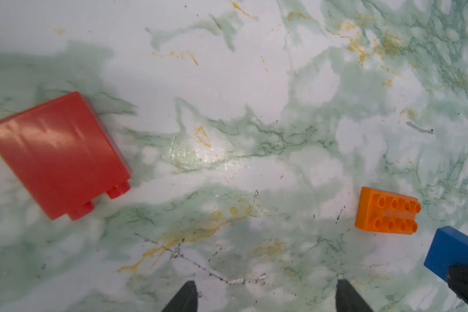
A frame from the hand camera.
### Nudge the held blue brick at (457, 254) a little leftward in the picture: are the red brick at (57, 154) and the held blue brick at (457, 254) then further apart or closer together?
closer together

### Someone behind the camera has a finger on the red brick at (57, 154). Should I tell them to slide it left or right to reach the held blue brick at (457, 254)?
right

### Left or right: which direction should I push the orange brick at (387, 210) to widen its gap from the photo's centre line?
right

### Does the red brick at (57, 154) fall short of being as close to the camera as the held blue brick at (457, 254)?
no

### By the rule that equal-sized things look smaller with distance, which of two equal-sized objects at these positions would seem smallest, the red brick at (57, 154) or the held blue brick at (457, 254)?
the held blue brick

